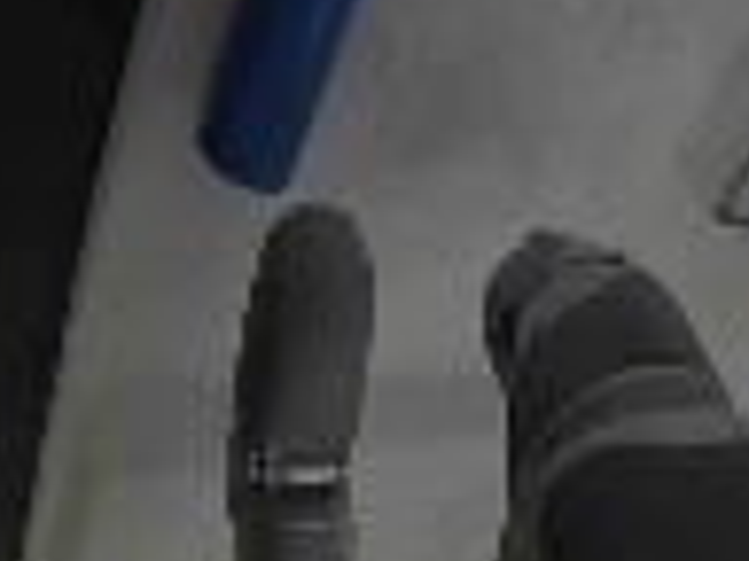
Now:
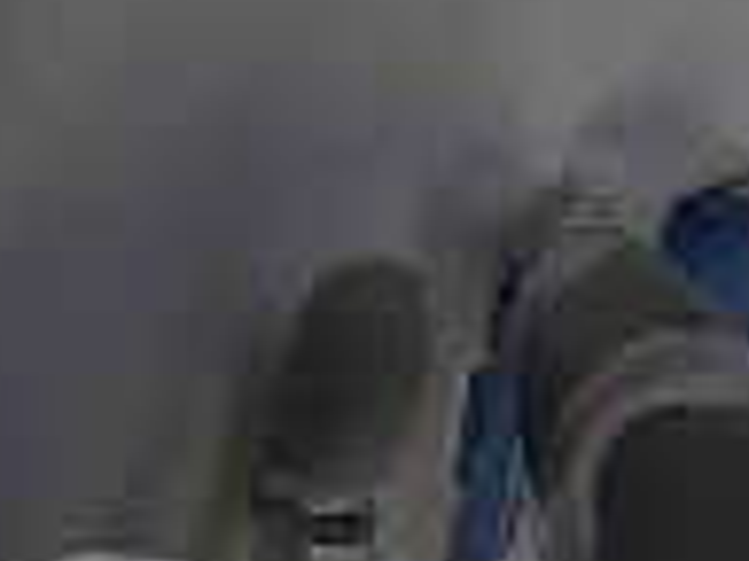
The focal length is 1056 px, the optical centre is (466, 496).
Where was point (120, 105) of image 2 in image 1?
out of view
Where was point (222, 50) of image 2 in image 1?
out of view
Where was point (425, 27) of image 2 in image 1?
out of view
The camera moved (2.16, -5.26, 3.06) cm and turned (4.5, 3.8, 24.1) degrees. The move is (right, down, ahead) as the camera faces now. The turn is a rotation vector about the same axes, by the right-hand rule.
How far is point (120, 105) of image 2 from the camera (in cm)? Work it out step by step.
In image 1: out of view, so can't triangulate
Depth ≈ 9.6 cm
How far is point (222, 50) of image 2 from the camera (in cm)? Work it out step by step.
In image 1: out of view, so can't triangulate
Depth ≈ 10.3 cm
